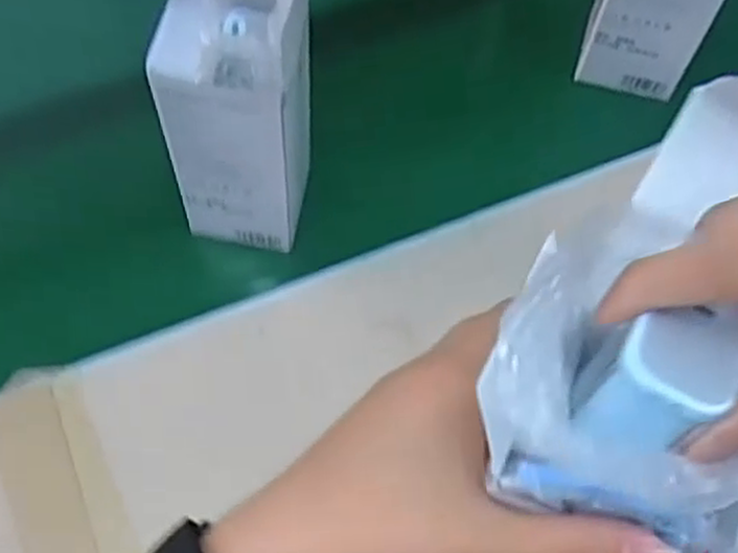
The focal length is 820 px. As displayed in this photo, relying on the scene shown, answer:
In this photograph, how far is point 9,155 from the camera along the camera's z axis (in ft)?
3.024

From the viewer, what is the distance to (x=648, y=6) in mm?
593

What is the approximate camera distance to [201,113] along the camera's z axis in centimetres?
48.1

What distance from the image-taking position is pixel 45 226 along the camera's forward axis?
956 millimetres

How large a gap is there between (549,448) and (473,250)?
0.310 metres

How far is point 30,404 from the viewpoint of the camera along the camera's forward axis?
51.6 cm

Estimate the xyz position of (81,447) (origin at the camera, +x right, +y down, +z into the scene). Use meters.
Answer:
(-0.187, 0.112, 0.517)

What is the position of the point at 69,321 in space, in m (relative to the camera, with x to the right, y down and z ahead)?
(-0.355, 0.055, 0.960)

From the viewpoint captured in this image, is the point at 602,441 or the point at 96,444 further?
the point at 96,444

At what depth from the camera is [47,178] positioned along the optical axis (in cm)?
93.7

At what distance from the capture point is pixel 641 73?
0.632 m

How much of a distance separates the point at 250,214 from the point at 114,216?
0.478 metres

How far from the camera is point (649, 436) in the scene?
213 millimetres

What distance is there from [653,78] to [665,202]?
0.416 metres

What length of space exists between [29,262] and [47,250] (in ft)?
0.086

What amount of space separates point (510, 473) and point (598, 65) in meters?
0.491

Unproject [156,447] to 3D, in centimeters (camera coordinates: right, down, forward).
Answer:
(-14.0, 11.3, 52.5)

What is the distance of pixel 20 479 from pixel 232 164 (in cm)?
24.4

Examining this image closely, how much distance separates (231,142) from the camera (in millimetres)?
503
